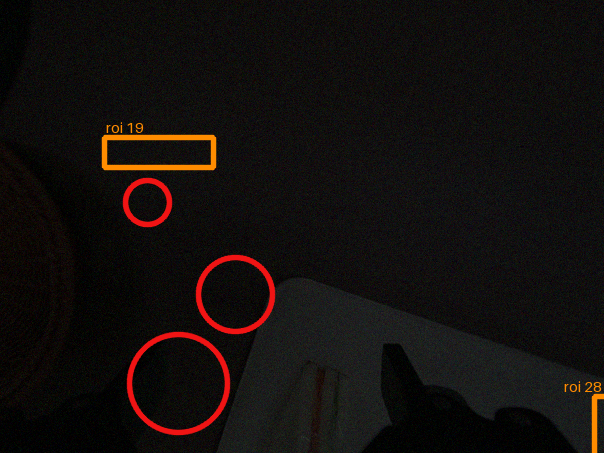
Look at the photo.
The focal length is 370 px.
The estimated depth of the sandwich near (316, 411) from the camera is 14 in.
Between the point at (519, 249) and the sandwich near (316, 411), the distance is 10 in.
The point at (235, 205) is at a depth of 14 in.
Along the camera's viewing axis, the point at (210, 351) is 15 in out.
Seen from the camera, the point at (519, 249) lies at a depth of 14 in.
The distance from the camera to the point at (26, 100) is 14 in.
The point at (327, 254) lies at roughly 14 in from the camera.
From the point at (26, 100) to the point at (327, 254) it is 13 in.
